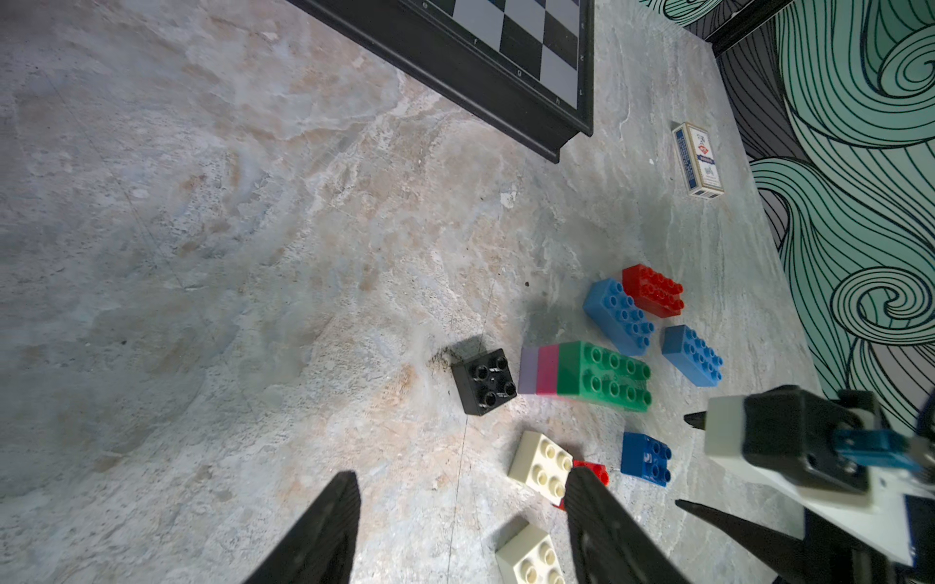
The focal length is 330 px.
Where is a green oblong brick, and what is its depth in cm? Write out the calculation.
Location: (604, 376)
Edge pixels: (599, 402), (610, 350)
Size in pixels = sqrt((610 - 599)^2 + (402 - 350)^2) = 53 px
Real size ≈ 3.1 cm
Depth = focal length * real size / size in pixels = 330 * 3.1 / 53 = 19.3 cm
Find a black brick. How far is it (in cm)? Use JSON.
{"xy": [483, 381], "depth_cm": 20.6}
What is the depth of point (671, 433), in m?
0.314
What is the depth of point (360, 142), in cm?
22.2
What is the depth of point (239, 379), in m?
0.163
